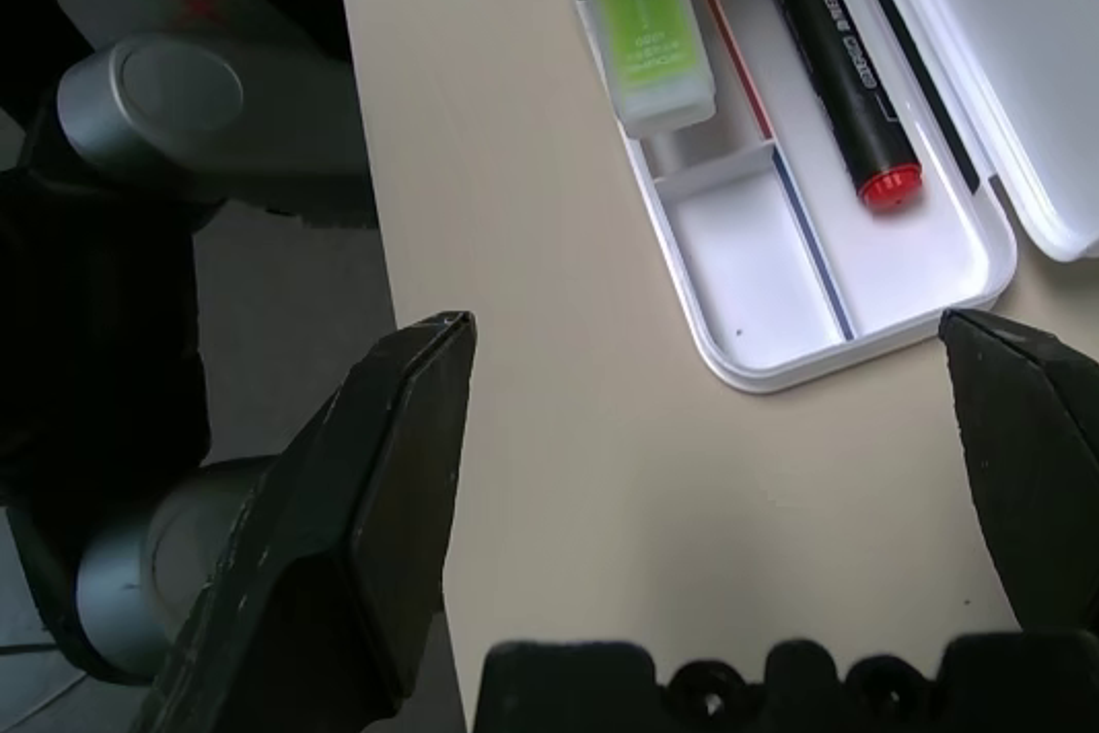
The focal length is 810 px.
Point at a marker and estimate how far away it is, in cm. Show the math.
Pixel: (885, 169)
Edges: (795, 39), (850, 15)
Span in pixels = sqrt((850 - 795)**2 + (39 - 15)**2) = 60 px
Real span ~ 1.7 cm
Distance = focal length * real span / span in pixels = 810 * 1.7 / 60 = 22.9 cm
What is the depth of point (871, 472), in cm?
20.9
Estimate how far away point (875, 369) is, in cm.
21.8
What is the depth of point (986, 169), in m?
0.216
